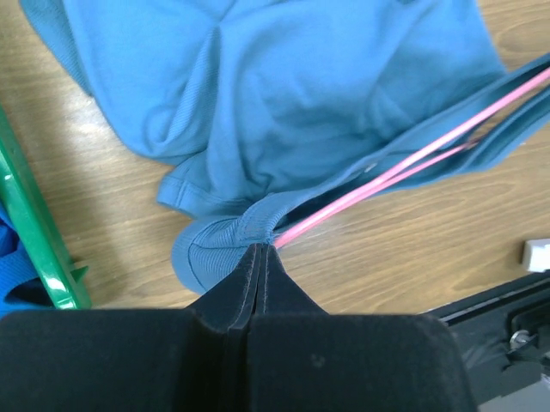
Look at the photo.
the surface at (30,62) distance from lens (mm) = 215
the surface at (104,257) distance to camera (mm) = 252
proximity winner the surface at (54,79) vs the surface at (259,223) = surface at (259,223)
distance camera to the surface at (203,150) (mm) = 240
estimated depth of the surface at (155,31) (mm) = 223
distance from camera to the surface at (172,125) (mm) = 217
